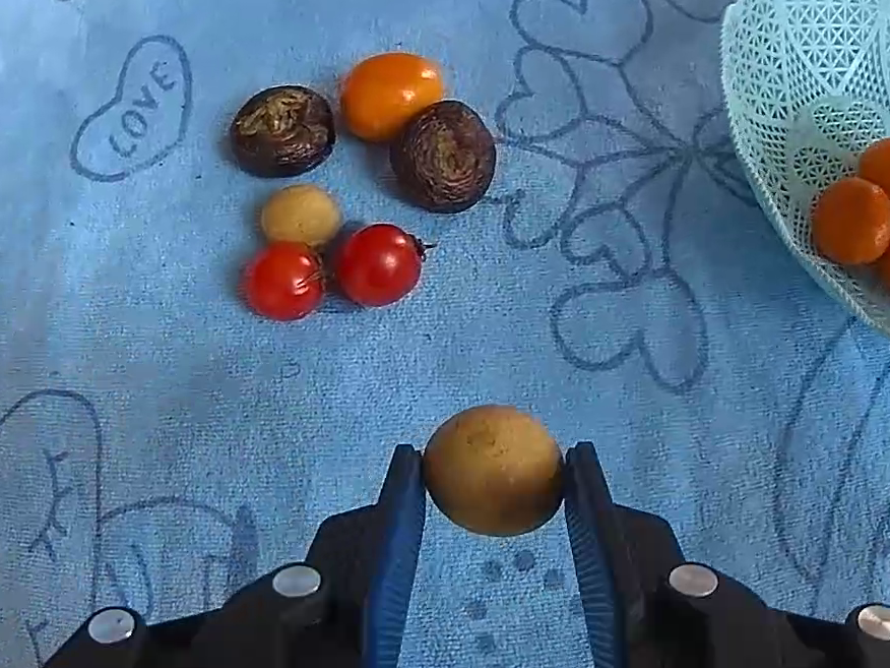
Of the two ends of the x-interval covering the small tan fruit at 299,214 and the tan round fruit at 494,467, which, left or right, is set by the small tan fruit at 299,214?
left
If an ultrasonic sensor beside the lens pinged both, which echo would return last: the small tan fruit at 299,214 or the tan round fruit at 494,467?
the small tan fruit
